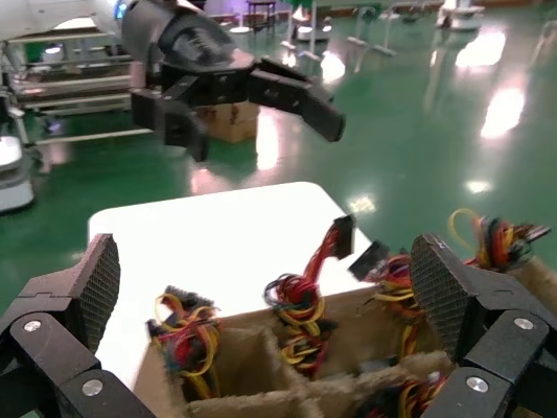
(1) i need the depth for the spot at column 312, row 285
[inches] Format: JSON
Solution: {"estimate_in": 15.1}
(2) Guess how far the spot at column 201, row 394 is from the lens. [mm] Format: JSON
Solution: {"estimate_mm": 359}
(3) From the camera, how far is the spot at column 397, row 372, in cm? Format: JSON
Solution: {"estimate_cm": 37.8}
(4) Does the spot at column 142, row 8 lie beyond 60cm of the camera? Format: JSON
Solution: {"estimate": false}
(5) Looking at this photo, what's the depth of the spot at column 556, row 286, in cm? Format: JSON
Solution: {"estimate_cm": 45.8}
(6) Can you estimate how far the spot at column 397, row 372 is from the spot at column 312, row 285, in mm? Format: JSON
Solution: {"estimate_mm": 97}
